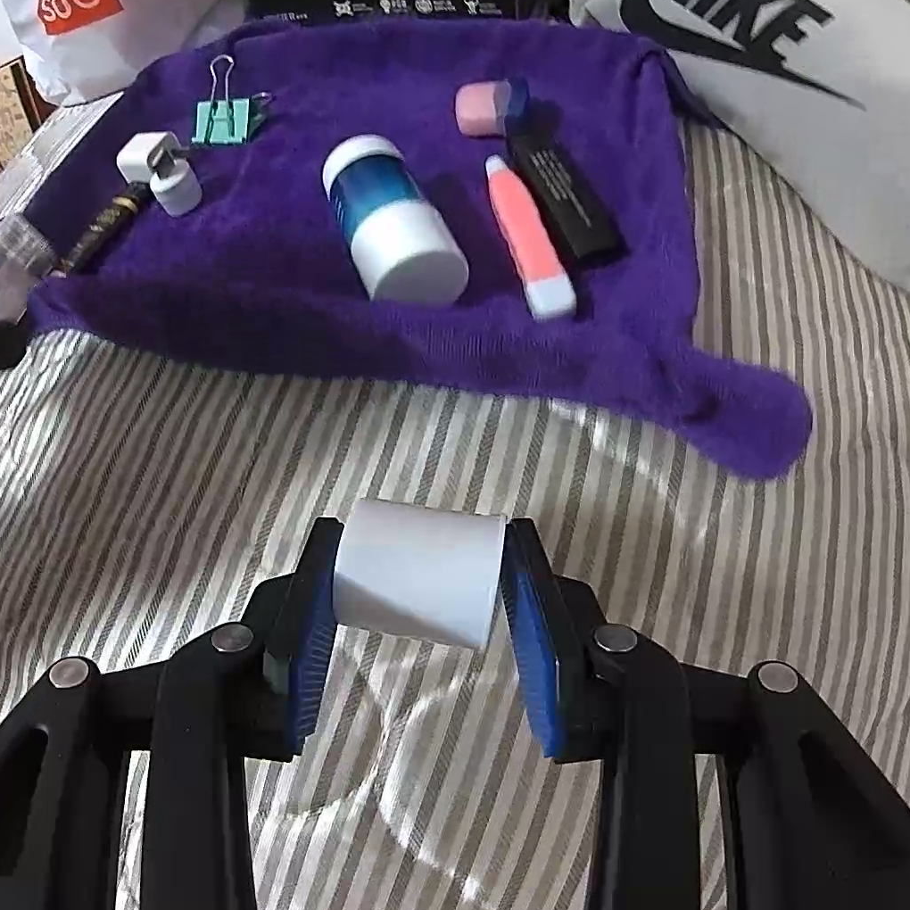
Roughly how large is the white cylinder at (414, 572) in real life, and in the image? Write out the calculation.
Real span ≈ 3.1 cm
Endpoints: (335, 562), (498, 584)
Span in pixels = √((498 − 335)² + (584 − 562)²) = 164 px
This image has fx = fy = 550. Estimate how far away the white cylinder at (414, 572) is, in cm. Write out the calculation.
Depth = focal length × real span / span in pixels = 550 × 3.1 / 164 = 10.4 cm
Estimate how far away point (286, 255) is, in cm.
23.1
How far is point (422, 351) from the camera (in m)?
0.169
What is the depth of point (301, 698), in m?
0.071
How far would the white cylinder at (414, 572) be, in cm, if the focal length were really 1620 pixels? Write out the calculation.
Depth = focal length × real span / span in pixels = 1620 × 3.1 / 164 = 30.6 cm
